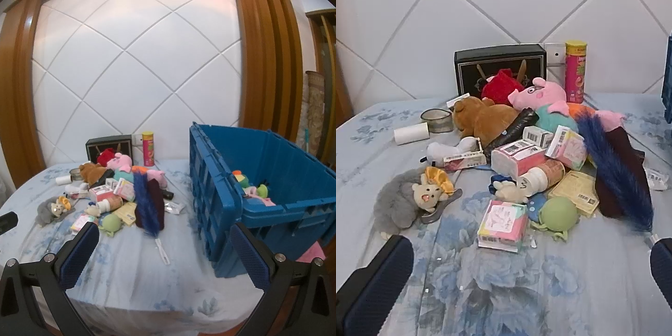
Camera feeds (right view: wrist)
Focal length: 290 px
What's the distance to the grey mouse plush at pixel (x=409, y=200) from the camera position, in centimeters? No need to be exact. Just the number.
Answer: 53
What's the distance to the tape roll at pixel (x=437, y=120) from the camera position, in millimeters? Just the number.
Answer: 806
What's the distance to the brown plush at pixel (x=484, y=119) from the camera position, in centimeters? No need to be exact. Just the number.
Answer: 69
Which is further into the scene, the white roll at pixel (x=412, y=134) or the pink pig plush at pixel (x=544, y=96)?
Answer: white roll
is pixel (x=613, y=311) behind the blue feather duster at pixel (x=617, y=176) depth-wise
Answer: No.
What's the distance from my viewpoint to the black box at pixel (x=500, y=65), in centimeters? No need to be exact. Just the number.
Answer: 82
